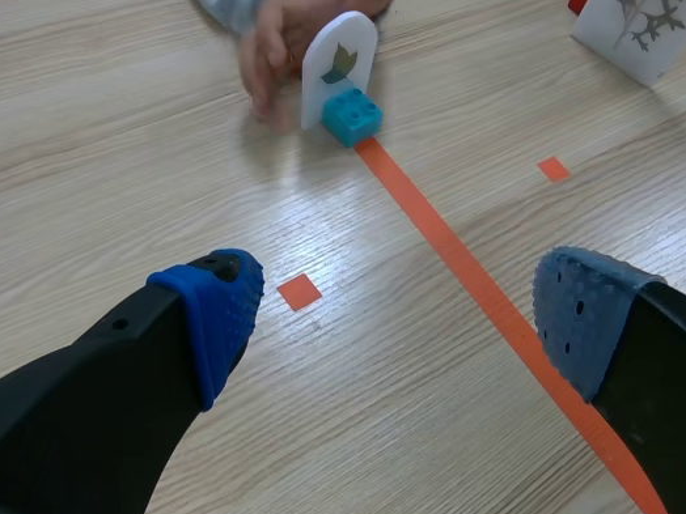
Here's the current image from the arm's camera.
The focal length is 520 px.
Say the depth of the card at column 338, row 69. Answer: 35.0cm
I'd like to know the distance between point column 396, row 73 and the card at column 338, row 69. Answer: 8.1cm
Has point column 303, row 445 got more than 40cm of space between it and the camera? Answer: no
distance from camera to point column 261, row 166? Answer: 35.8cm
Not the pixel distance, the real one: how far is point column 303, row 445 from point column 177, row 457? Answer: 6.4cm
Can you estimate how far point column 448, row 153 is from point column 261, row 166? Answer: 13.6cm
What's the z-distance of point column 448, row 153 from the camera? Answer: 37.6cm
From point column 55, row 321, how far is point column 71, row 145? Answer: 13.1cm
